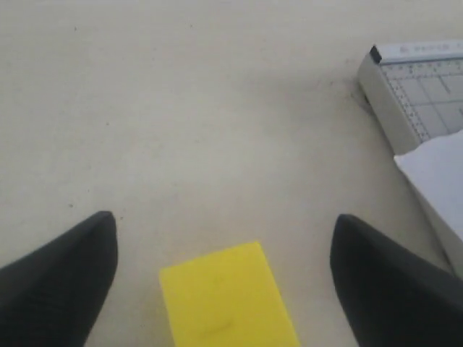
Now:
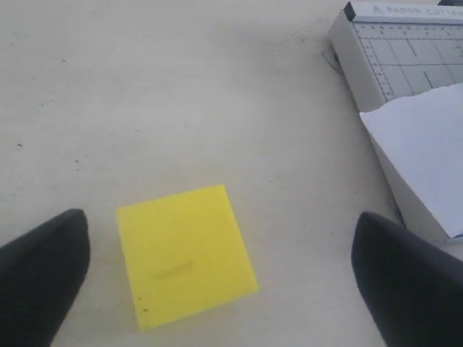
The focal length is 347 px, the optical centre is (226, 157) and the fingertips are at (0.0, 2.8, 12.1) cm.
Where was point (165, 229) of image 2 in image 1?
[205, 290]
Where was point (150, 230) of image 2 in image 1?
[192, 291]
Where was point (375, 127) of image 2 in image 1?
[412, 171]
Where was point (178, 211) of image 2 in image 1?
[216, 271]
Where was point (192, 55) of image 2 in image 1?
[224, 108]
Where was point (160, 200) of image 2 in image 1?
[200, 261]
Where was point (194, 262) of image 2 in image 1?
[234, 322]
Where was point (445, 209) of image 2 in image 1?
out of view
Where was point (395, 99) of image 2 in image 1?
[430, 139]
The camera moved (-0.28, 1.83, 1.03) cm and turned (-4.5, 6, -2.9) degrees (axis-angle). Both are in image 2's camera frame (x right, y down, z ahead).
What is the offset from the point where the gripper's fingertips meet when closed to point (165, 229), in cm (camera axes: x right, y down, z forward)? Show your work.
In image 1: (205, 290)
Lens distortion: small
Corrected for the turn = (205, 290) rotated by (4.5, -6, 2.9) degrees = (163, 259)
Disparity in y = 259 - 229 = 30 px
Pixels from centre = 259 - 157 = 102 px
Depth = (focal length * move down - pixels from centre * move ahead) / disparity = (347 * 1.83 - 102 * 1.03) / 30 = (635.01 - 105.06) / 30 = 529.95 / 30 = 17.7 cm
Right of the camera = (x - centre x) * depth / focal length = (165 - 226) * 17.7 / 347 = -3.1 cm
Down from the camera = (y - centre y) * depth / focal length = (229 - 157) * 17.7 / 347 = 3.7 cm
Offset = (right, down, depth) - fingertips = (-3.1, 3.7, 17.7) - (0.0, 2.8, 12.1) = (-3.1, 0.9, 5.6) cm
Is that point where the fingertips would close? no
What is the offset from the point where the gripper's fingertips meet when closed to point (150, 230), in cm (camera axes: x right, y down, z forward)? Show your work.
In image 1: (192, 291)
Lens distortion: small
Corrected for the turn = (192, 291) rotated by (4.5, -6, 2.9) degrees = (150, 260)
Disparity in y = 260 - 230 = 30 px
Pixels from centre = 260 - 157 = 103 px
Depth = (focal length * move down - pixels from centre * move ahead) / disparity = (347 * 1.83 - 103 * 1.03) / 30 = (635.01 - 106.09) / 30 = 528.92 / 30 = 17.6 cm
Right of the camera = (x - centre x) * depth / focal length = (150 - 226) * 17.6 / 347 = -3.9 cm
Down from the camera = (y - centre y) * depth / focal length = (230 - 157) * 17.6 / 347 = 3.7 cm
Offset = (right, down, depth) - fingertips = (-3.9, 3.7, 17.6) - (0.0, 2.8, 12.1) = (-3.9, 0.9, 5.5) cm
Is that point where the fingertips would close? no
